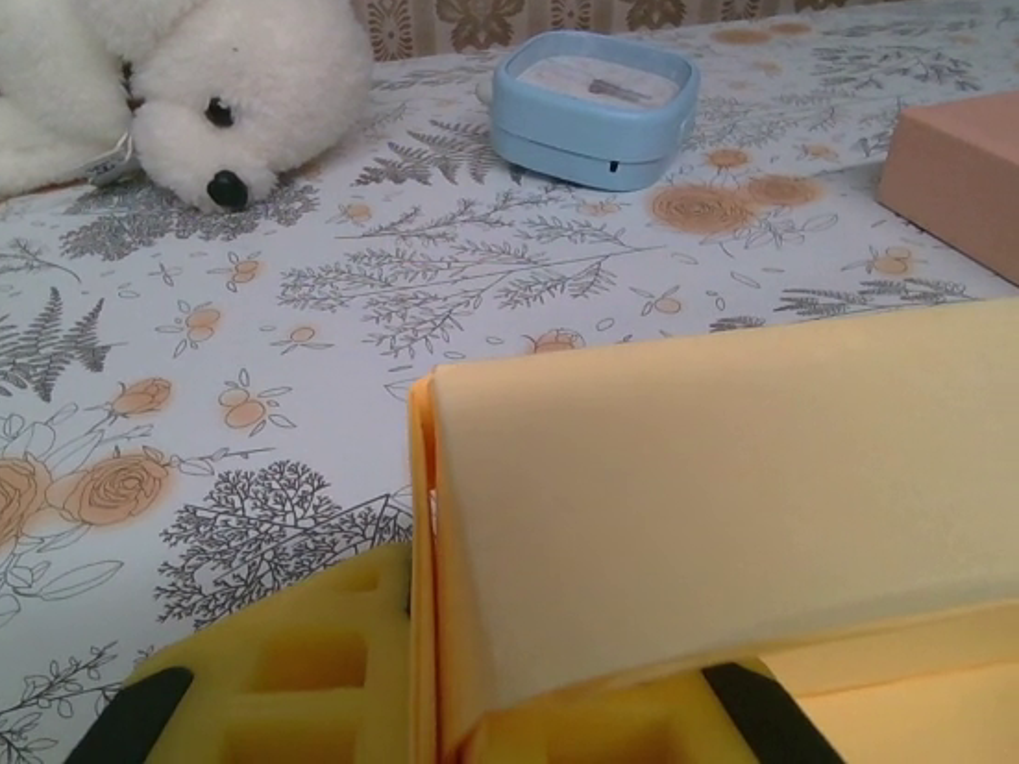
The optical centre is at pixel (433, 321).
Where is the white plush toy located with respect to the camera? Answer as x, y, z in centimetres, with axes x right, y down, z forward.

(-8.0, -11.6, 30.3)

